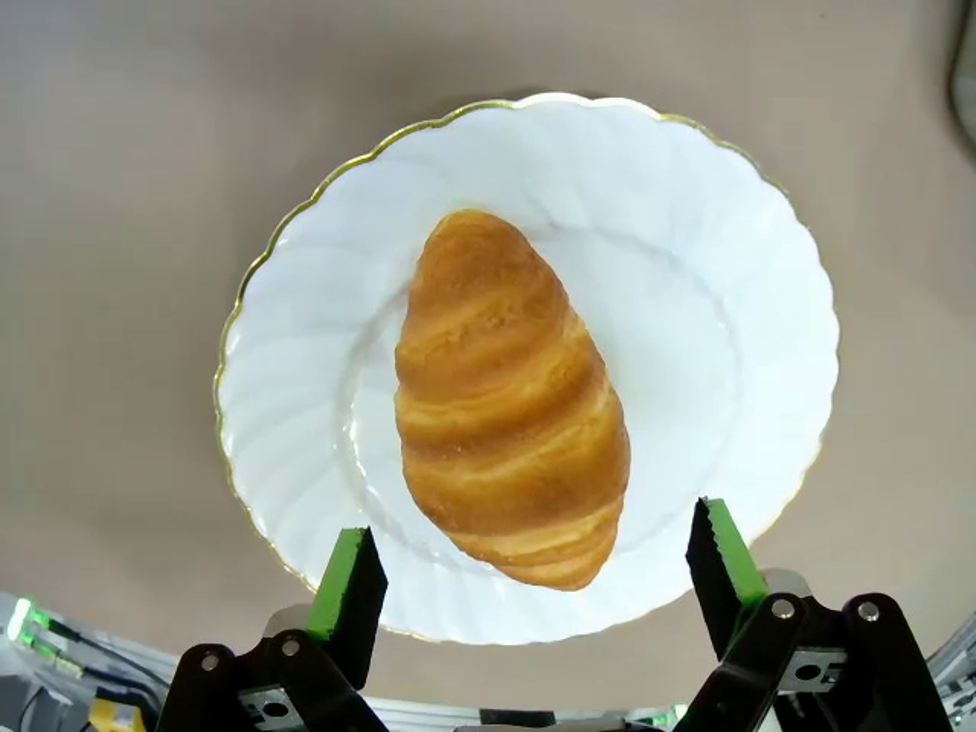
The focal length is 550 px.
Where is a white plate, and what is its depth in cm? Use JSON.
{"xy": [687, 263], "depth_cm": 16.3}
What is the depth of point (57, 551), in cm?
20.7
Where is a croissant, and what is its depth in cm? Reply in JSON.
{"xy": [510, 412], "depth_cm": 14.2}
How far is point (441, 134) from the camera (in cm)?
13.3
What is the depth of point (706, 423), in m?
0.195
